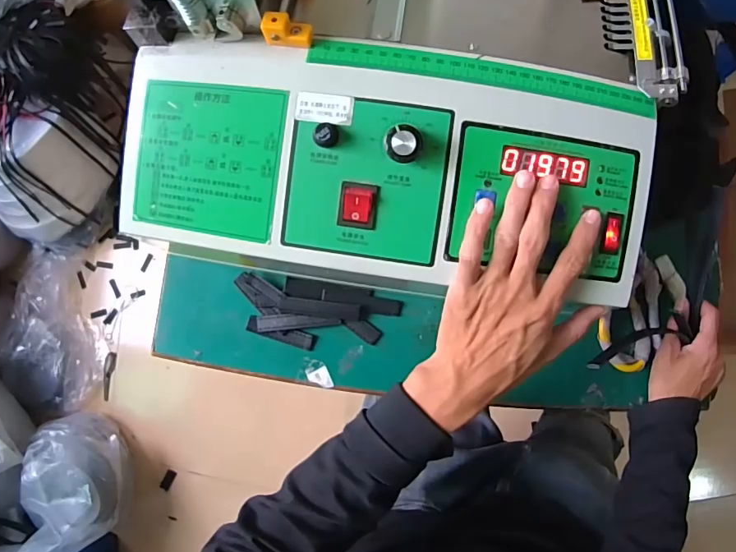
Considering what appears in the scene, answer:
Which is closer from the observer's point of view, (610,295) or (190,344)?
(610,295)

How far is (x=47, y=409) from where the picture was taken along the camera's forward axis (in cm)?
108.1

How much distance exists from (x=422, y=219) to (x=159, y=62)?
0.231m

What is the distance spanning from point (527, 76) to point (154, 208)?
29.3 cm

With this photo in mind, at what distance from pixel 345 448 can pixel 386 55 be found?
0.930 feet

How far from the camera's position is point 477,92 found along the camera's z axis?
0.324 metres

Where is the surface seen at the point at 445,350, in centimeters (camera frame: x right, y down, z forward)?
(5.5, 5.3, 35.4)

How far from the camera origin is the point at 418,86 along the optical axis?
1.070ft

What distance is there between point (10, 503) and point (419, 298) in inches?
46.88

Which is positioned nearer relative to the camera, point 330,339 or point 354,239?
point 354,239

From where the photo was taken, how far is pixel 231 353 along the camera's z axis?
0.482 metres

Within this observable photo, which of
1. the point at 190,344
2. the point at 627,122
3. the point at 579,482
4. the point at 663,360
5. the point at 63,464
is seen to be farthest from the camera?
the point at 63,464

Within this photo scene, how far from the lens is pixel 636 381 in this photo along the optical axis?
1.492 feet

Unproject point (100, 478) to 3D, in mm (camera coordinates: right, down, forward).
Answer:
(-581, 465, 945)

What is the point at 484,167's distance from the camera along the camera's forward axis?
1.104 feet

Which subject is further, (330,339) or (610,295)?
(330,339)

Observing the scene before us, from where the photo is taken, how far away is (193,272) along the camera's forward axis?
0.489 meters

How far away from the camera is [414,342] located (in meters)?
0.479

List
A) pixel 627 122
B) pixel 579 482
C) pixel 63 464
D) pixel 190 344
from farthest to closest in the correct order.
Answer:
pixel 63 464, pixel 579 482, pixel 190 344, pixel 627 122

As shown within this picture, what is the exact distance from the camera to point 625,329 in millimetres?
463

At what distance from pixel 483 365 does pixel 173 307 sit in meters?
0.315

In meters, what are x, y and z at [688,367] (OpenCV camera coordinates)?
(0.302, 0.094, 0.404)

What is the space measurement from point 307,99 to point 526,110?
0.503ft
